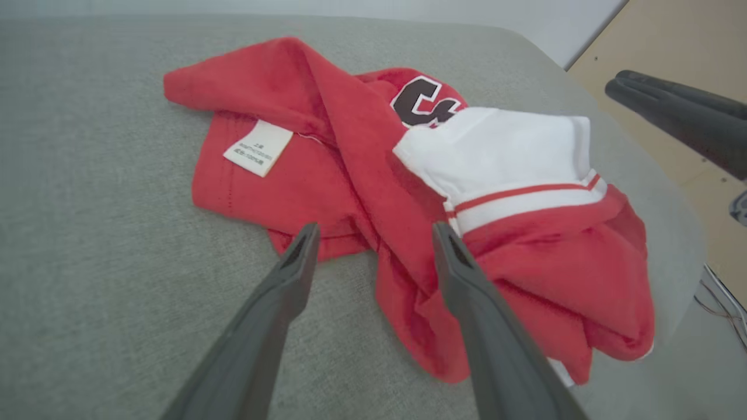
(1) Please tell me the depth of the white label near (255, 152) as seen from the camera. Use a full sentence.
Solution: Measured from the camera, the white label near (255, 152) is 6.7 in away.
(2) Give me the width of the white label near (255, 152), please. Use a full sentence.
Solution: The white label near (255, 152) measures 1.0 in across.
